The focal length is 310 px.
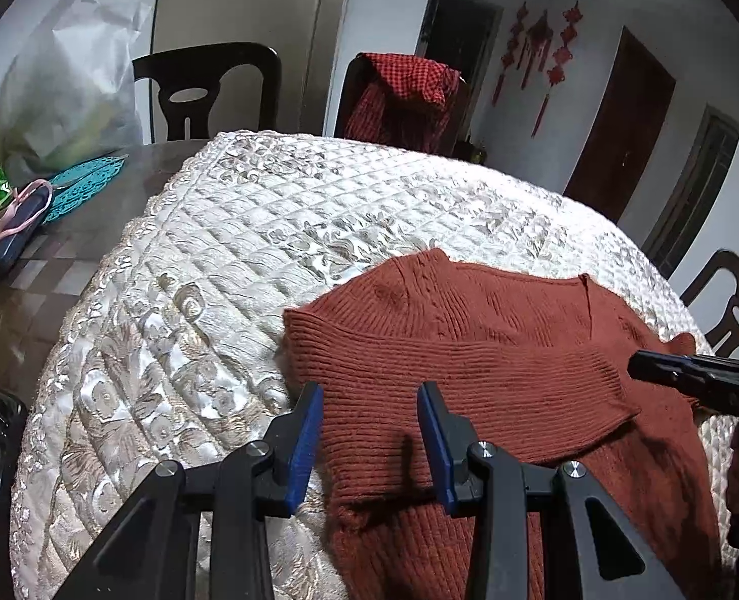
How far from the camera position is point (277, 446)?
0.078 m

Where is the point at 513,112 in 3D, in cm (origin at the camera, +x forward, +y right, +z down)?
(233.2, 135.4, -177.6)

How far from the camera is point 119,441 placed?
0.104m

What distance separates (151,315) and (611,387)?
328mm

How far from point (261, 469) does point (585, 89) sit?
8.872 ft

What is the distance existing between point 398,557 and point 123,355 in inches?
6.89

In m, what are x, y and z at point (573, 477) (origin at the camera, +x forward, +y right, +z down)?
(0.059, 0.054, 0.046)

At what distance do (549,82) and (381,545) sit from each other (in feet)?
9.636

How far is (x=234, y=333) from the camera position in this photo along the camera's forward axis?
167 mm

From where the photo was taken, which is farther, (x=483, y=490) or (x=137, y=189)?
(x=137, y=189)

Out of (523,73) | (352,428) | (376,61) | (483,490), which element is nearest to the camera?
(483,490)

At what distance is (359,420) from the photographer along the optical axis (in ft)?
0.421

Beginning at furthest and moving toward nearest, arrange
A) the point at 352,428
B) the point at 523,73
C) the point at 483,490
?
the point at 523,73 → the point at 352,428 → the point at 483,490

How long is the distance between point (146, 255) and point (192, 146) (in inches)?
11.53

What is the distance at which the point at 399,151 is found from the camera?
470 millimetres

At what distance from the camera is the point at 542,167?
6.908ft

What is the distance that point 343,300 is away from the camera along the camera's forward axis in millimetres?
189

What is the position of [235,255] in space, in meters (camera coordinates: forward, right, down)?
(0.218, -0.101, -0.033)

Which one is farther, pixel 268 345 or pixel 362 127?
pixel 362 127

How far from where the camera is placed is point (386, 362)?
155mm

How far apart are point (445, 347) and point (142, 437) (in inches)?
6.66

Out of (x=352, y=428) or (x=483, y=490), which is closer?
(x=483, y=490)

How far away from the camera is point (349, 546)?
0.312 feet
